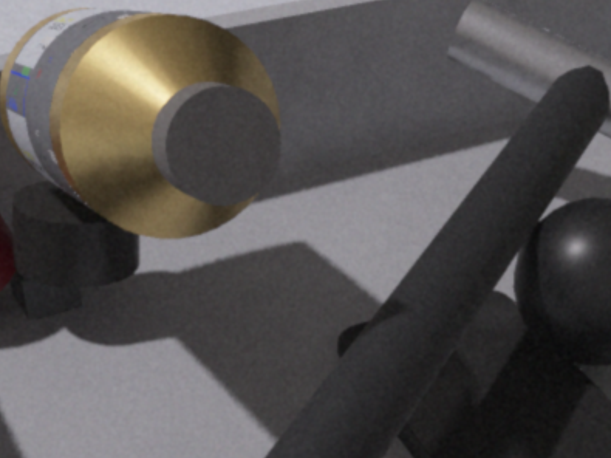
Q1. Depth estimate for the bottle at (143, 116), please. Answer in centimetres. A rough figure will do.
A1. 34

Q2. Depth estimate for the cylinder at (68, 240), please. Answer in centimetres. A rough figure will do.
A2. 43

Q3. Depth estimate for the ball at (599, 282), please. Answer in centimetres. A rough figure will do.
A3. 39

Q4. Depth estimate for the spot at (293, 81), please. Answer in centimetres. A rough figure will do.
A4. 53

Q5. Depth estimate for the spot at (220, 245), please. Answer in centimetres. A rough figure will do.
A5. 51

